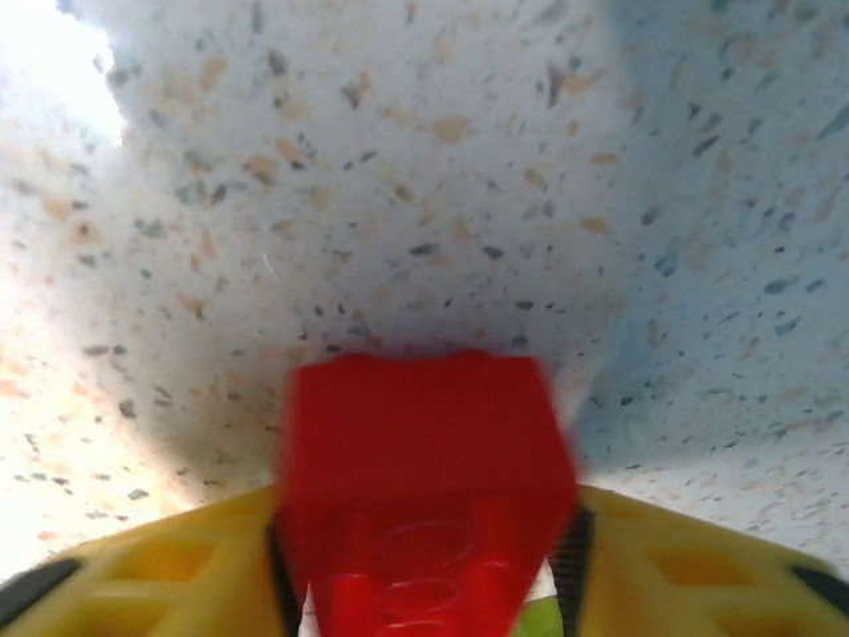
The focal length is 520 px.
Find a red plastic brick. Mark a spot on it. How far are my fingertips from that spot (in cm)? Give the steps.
Where the fingertips would meet: at (431, 507), depth ≈ 9.3 cm
Red plastic brick: at (429, 474), depth ≈ 5.9 cm
Ahead = object depth - fingertip depth = 5.9 - 9.3 = -3.4 cm
Right of the fingertips ≈ -0.1 cm
Down from the fingertips ≈ -1.6 cm
Straight-line distance = √(ahead² + right² + down²) = √((-3.4)² + (-0.1)² + (-1.6)²) = 3.8 cm
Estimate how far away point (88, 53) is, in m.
0.043
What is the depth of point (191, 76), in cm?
4.5
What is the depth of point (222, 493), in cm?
8.9
